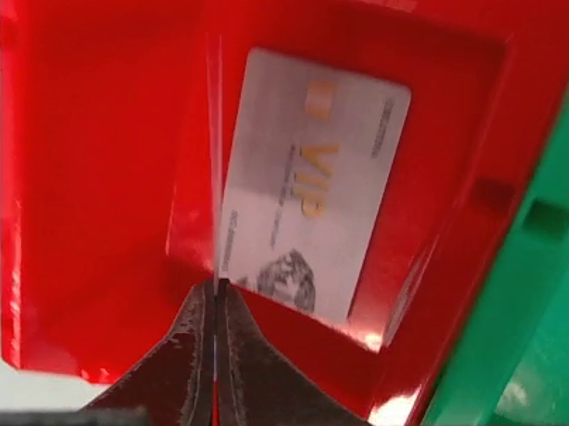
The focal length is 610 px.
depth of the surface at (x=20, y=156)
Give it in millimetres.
150 millimetres
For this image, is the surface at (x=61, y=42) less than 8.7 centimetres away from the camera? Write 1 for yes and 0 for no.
0
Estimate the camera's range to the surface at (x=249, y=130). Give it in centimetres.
20.7 centimetres
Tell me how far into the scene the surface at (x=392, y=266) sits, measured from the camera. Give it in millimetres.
202 millimetres
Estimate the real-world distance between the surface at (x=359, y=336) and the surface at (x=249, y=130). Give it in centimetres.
8.2 centimetres
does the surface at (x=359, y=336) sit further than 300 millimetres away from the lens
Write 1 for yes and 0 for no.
0
